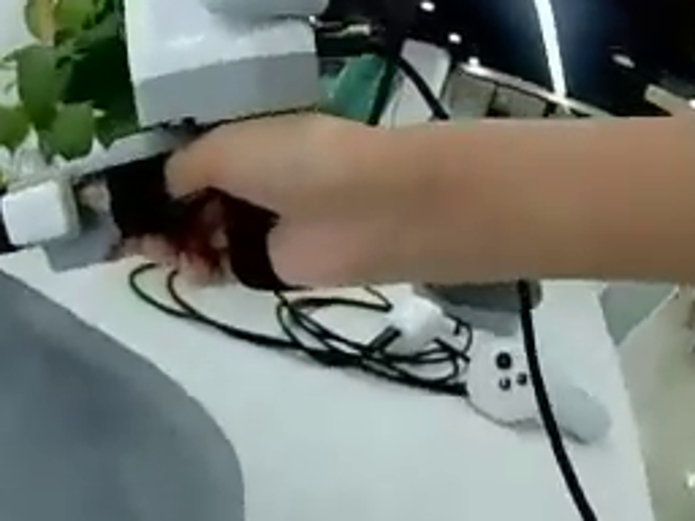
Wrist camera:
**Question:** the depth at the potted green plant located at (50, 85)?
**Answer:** 46.1 cm.

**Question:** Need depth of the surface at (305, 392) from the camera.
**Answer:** 37.9 cm.

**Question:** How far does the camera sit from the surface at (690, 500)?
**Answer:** 205.8 cm.

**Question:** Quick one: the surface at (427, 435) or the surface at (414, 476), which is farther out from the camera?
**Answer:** The surface at (427, 435).

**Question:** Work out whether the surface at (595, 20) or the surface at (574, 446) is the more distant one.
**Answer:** The surface at (595, 20).

